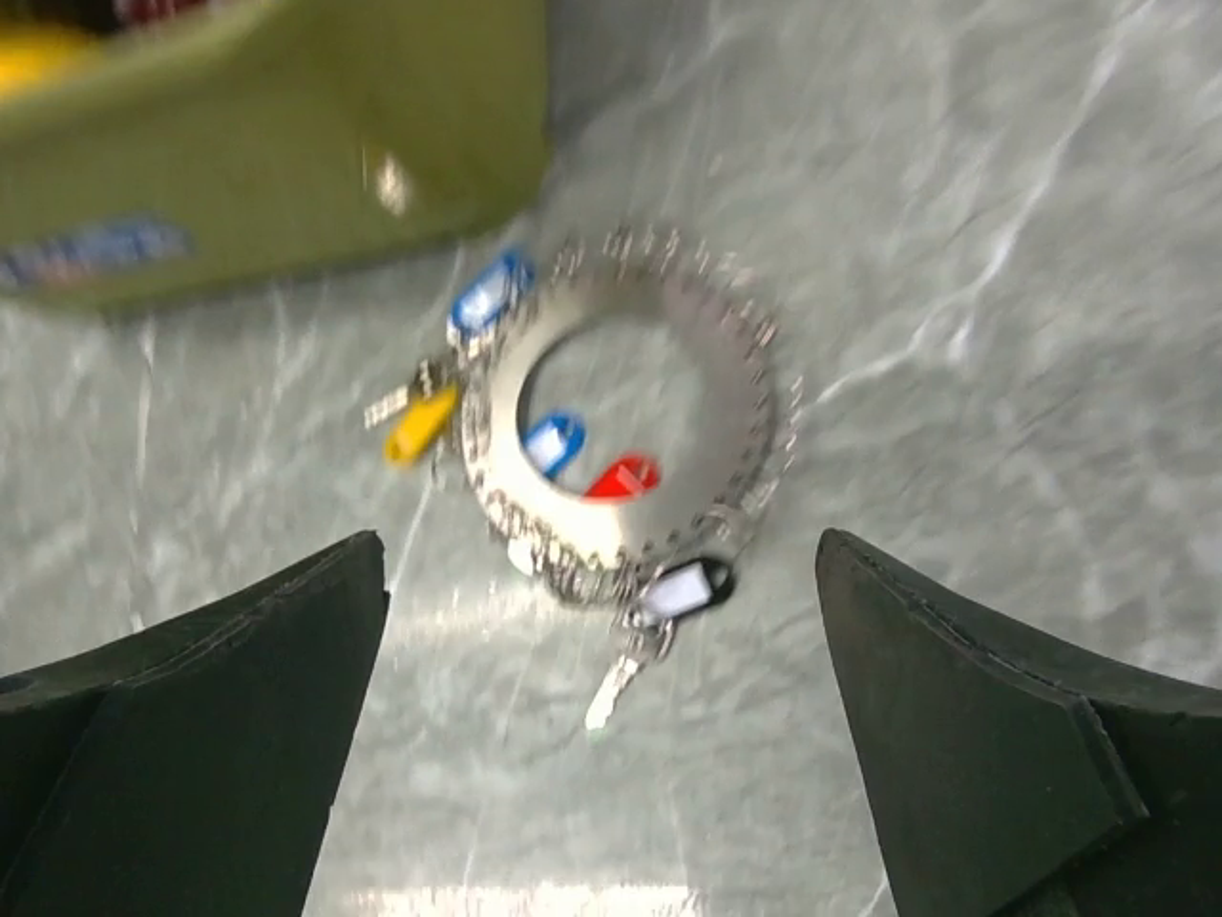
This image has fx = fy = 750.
Turned upside down by a half turn, would the image show the yellow-headed key at (426, 419) in its left half?
no

Suppose the image is mirrored across its vertical midline. Is the yellow-headed key at (426, 419) then left or right of centre?
right

